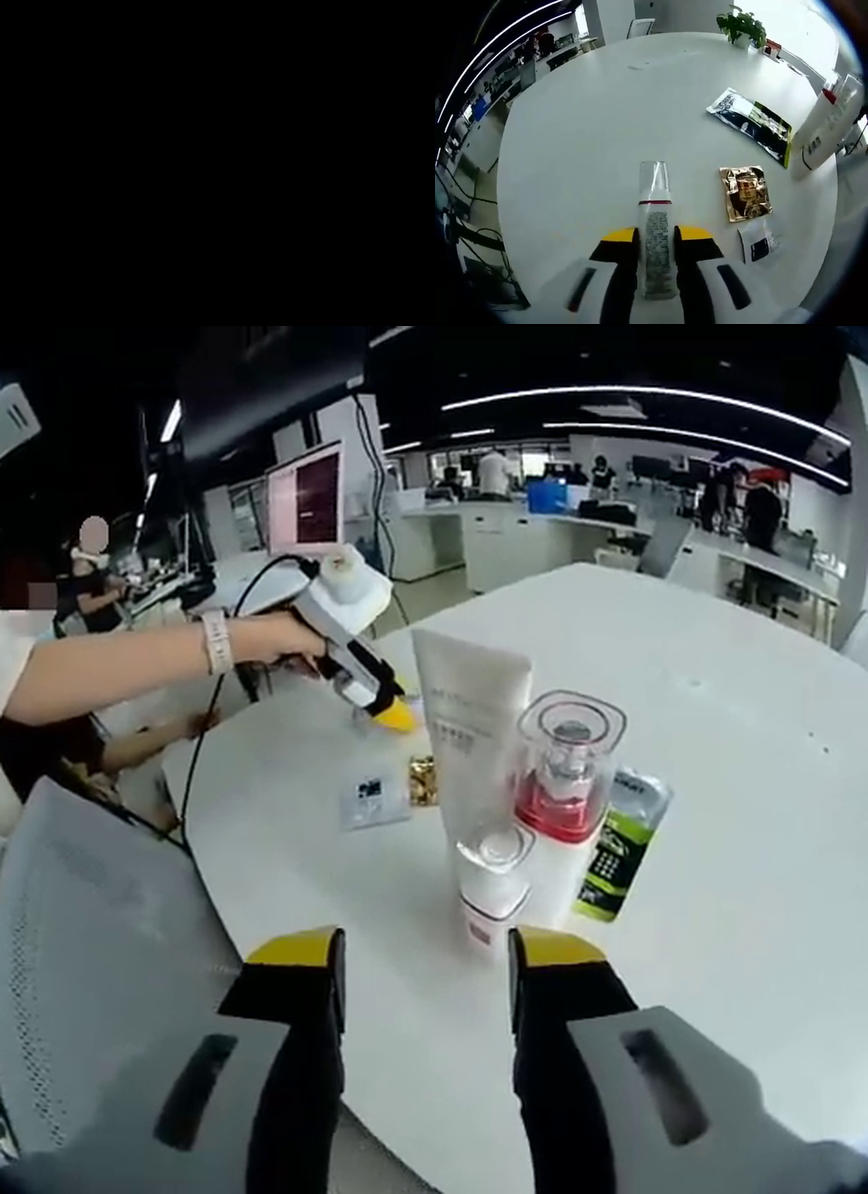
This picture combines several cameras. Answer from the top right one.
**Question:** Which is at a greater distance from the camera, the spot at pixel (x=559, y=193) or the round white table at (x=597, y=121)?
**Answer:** The round white table at (x=597, y=121)

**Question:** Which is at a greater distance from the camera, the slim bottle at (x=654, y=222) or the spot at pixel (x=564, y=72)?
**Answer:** The spot at pixel (x=564, y=72)

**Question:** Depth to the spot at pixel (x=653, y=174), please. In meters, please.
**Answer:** 0.13 meters

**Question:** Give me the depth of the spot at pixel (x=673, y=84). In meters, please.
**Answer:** 0.25 meters

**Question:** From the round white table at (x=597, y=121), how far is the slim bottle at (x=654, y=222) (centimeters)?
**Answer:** 18 centimeters

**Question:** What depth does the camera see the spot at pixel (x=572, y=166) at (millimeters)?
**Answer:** 167 millimeters

